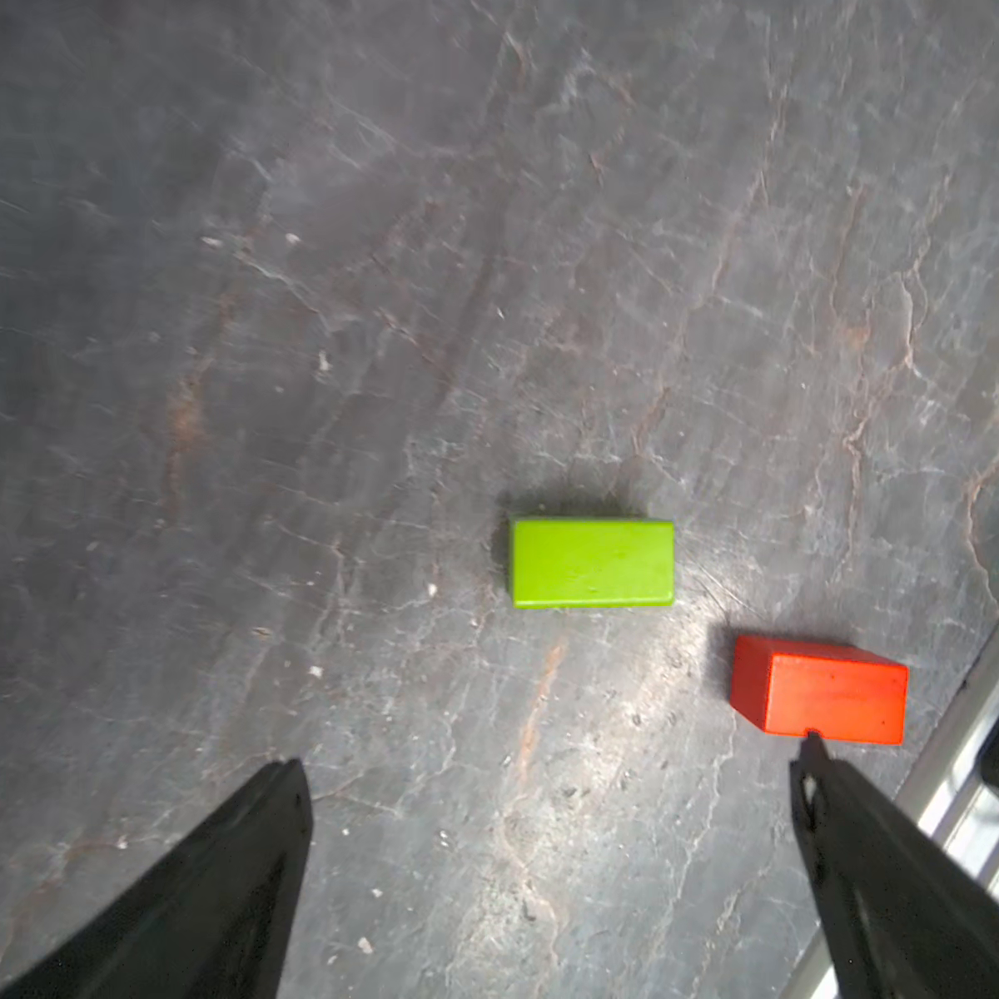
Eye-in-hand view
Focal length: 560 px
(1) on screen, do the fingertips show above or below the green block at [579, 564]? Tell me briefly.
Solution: The fingertips appear below the green block at [579, 564] in the image.
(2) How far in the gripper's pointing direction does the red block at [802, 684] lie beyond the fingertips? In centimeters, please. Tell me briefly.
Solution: 9.6 centimetres along the approach axis.
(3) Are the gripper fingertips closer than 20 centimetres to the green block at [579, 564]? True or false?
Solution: True
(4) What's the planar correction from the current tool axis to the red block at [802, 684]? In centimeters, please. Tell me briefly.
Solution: It's 9.8 centimetres right and 7.2 centimetres down.
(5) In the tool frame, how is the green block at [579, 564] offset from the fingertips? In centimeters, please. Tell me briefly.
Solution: It's 1.2 centimetres right, 2.7 centimetres down and 10.6 centimetres forward.
